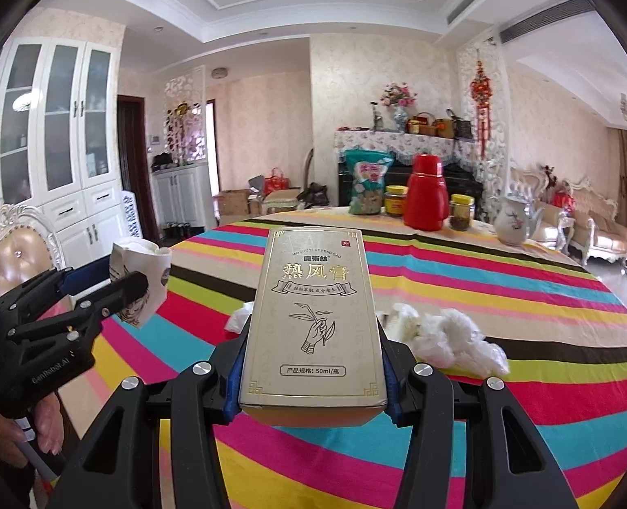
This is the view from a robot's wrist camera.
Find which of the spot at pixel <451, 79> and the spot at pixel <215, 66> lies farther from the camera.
spot at pixel <215, 66>
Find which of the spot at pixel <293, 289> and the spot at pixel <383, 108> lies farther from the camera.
spot at pixel <383, 108>
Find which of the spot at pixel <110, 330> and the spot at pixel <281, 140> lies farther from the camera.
spot at pixel <281, 140>
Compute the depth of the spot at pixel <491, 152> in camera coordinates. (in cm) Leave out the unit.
186
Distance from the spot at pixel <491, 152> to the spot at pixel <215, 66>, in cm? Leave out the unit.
364
